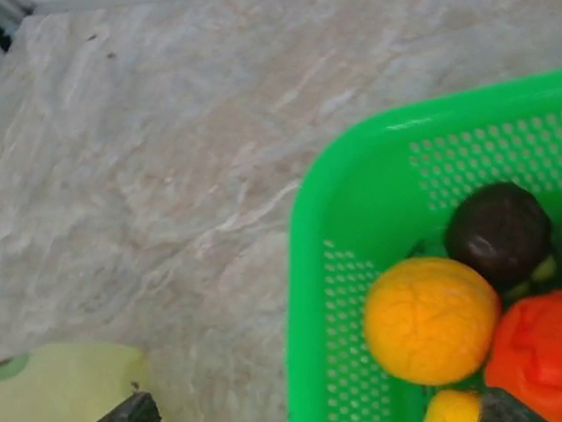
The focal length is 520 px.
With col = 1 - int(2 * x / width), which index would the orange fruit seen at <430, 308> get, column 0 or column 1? Column 0
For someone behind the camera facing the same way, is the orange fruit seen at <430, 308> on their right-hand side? Yes
